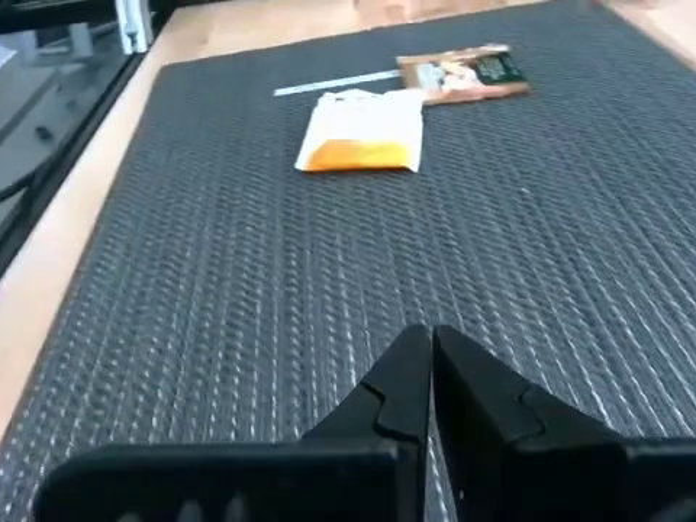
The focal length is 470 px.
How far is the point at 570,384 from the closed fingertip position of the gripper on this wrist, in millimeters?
77

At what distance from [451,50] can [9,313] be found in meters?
0.316

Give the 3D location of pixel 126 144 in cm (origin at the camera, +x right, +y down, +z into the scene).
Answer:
(-14.5, -7.7, 32.4)

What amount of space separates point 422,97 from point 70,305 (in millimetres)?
224

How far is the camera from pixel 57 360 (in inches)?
8.06

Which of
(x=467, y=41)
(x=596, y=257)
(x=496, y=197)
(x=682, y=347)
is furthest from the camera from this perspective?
(x=467, y=41)

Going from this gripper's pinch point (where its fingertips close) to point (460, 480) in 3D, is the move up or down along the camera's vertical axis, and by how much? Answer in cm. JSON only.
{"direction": "down", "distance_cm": 1.9}

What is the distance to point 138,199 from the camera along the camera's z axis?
0.277m

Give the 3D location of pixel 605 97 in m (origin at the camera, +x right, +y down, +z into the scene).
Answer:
(0.155, -0.099, 0.269)

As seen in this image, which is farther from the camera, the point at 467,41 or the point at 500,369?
the point at 467,41

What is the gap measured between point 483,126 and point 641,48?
143 mm

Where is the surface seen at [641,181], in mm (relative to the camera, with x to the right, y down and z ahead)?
(143, -38, 215)

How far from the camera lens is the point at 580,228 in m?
0.202

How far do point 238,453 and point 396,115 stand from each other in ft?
0.872

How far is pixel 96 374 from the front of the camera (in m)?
0.195

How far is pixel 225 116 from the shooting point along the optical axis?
0.329 metres

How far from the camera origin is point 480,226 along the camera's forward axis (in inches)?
8.40

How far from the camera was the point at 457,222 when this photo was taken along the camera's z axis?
8.61 inches

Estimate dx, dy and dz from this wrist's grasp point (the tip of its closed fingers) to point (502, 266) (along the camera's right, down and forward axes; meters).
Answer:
(0.045, -0.016, 0.088)

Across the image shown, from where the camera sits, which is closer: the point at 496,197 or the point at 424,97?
the point at 496,197

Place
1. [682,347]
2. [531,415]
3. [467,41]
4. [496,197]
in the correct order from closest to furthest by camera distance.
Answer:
[531,415] → [682,347] → [496,197] → [467,41]

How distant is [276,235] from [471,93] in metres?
0.158

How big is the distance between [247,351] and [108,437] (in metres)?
0.055

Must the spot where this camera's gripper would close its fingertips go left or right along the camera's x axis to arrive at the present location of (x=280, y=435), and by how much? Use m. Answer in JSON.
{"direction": "left", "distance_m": 0.044}

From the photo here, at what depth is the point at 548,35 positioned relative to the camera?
336 millimetres

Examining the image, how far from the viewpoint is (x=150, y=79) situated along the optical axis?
15.49 inches

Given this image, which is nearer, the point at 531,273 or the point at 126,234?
the point at 531,273
